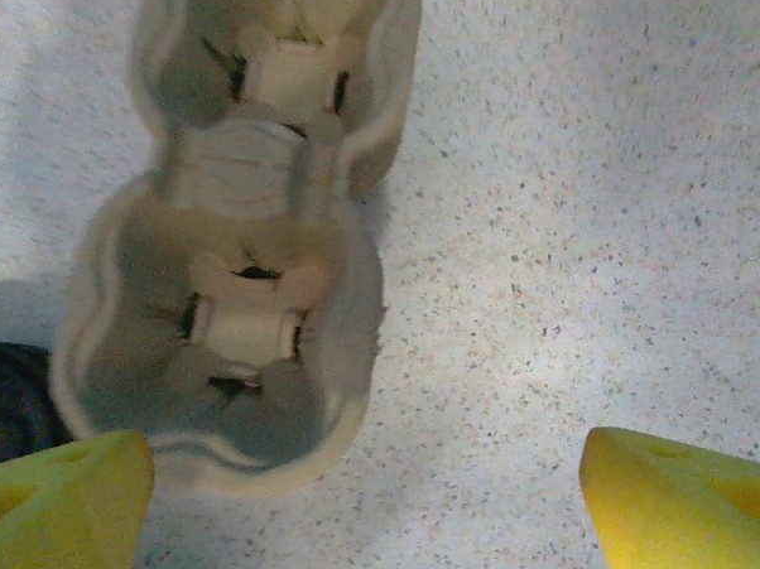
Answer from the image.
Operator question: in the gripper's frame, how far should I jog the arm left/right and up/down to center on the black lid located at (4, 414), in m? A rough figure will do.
0.15 m to the left, 0.08 m down

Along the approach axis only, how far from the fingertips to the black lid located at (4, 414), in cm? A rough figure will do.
9 cm

